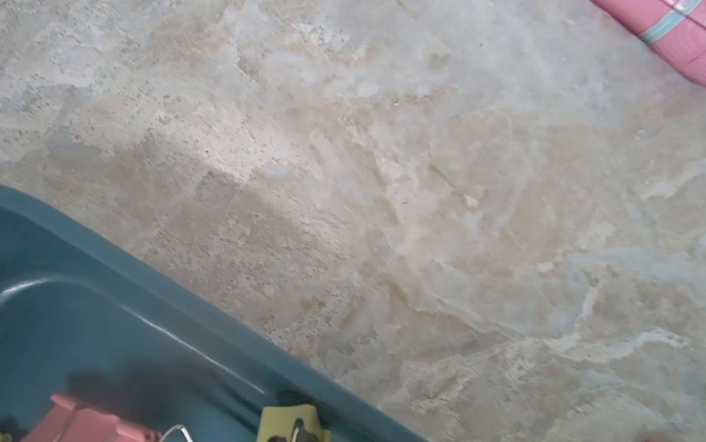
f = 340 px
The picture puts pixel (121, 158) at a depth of 6 in.
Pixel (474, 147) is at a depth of 9 in.
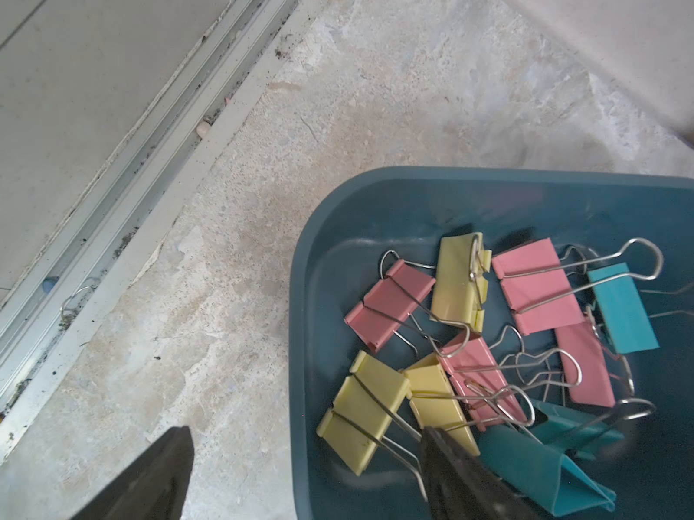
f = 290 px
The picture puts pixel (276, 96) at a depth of 7 in.
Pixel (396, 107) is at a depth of 8 in.
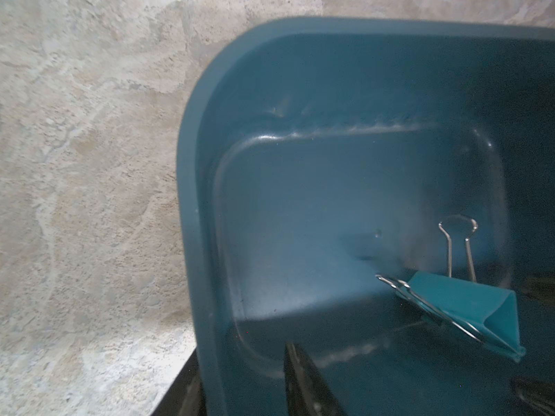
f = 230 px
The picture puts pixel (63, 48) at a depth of 4 in.
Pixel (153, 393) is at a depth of 4 in.
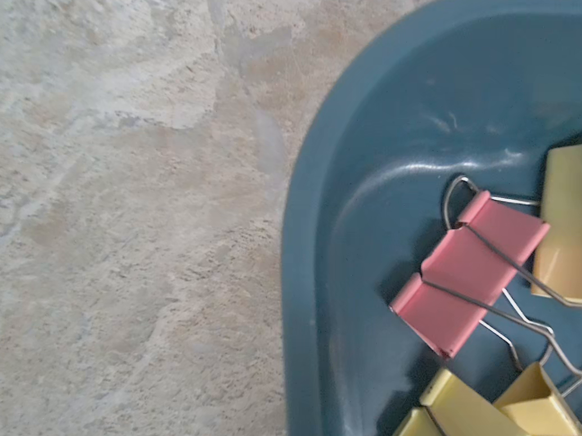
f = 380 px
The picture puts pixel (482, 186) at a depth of 5 in.
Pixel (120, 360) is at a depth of 5 in.
